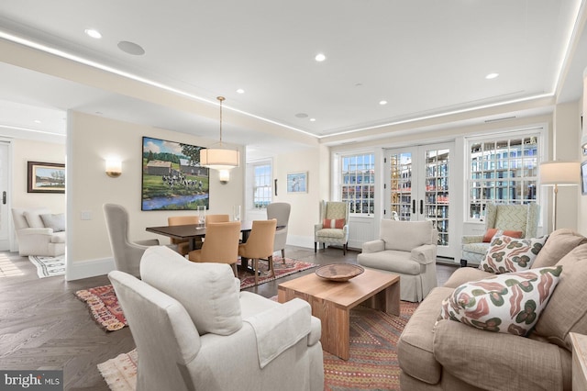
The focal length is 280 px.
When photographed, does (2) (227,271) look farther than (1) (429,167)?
No

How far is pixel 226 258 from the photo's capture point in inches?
135

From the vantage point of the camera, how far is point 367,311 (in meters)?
2.90

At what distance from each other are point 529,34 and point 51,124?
7.34m

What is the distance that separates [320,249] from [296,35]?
4802mm

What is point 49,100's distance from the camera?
355cm

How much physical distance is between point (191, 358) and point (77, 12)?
284 cm

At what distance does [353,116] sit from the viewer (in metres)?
5.14

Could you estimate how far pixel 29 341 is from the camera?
2287 millimetres

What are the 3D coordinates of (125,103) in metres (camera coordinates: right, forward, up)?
(-2.23, 3.68, 1.22)

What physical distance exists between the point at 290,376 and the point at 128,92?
3.64 meters

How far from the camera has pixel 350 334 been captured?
2434 mm

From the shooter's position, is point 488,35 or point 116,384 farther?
point 488,35

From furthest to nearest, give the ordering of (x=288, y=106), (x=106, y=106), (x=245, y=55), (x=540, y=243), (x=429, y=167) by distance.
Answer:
1. (x=429, y=167)
2. (x=288, y=106)
3. (x=106, y=106)
4. (x=245, y=55)
5. (x=540, y=243)

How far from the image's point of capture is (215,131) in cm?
511

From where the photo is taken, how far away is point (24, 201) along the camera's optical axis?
5988 mm

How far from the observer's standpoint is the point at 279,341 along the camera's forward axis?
1385mm

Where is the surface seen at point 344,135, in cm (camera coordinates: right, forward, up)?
(115, 625, 135)

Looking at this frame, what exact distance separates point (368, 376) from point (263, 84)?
341 cm

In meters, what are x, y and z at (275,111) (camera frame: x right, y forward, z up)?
(-0.31, 4.83, 1.46)

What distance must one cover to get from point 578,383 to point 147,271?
1805mm

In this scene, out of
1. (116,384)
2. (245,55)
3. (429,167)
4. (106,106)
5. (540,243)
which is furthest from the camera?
(429,167)

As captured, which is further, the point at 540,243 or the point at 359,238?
the point at 359,238
